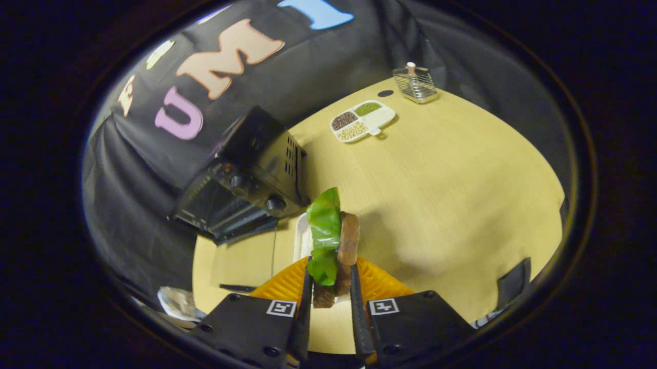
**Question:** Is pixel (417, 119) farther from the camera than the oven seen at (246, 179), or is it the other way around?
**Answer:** Pixel (417, 119).

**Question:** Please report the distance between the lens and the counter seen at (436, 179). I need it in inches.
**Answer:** 9.1 inches.

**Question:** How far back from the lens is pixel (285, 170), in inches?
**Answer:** 12.1 inches.

